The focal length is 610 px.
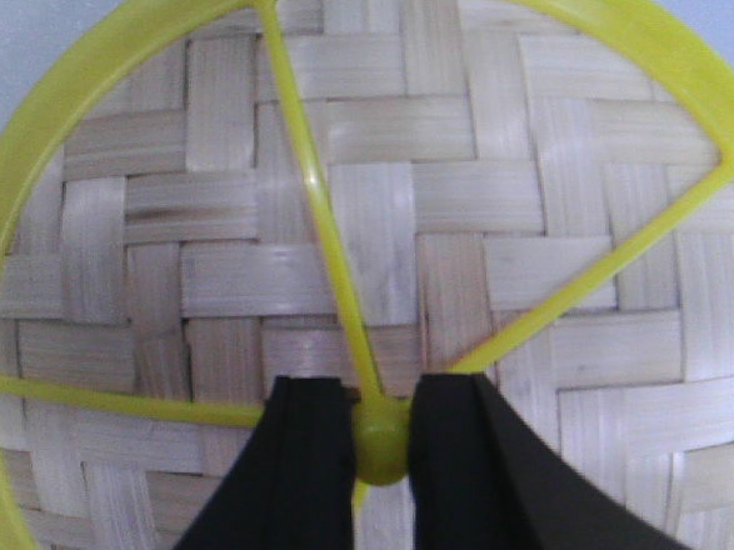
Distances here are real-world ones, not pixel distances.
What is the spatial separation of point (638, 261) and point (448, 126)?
5.1 cm

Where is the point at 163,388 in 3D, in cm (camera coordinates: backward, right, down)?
(-13.8, -4.5, 2.5)

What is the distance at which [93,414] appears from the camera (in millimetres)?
144

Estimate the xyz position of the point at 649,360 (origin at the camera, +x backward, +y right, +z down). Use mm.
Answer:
(-137, 62, 19)

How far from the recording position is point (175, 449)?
0.459 feet

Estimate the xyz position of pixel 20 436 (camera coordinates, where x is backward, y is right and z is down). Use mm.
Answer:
(-153, -84, 39)

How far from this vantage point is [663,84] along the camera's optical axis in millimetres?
139

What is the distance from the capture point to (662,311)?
0.137 m

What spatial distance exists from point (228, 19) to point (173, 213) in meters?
0.046

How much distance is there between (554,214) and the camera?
0.133 m

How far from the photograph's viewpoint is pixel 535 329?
5.19 inches

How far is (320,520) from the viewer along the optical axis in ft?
0.257

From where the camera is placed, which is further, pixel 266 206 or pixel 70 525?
pixel 70 525

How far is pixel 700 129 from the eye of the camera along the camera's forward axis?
0.139 metres

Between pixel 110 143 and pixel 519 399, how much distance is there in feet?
0.355

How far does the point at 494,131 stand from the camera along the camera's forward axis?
0.133 metres

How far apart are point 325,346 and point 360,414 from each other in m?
0.018

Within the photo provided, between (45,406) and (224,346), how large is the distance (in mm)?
50

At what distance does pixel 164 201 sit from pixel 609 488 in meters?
0.118

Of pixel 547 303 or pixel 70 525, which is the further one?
pixel 70 525
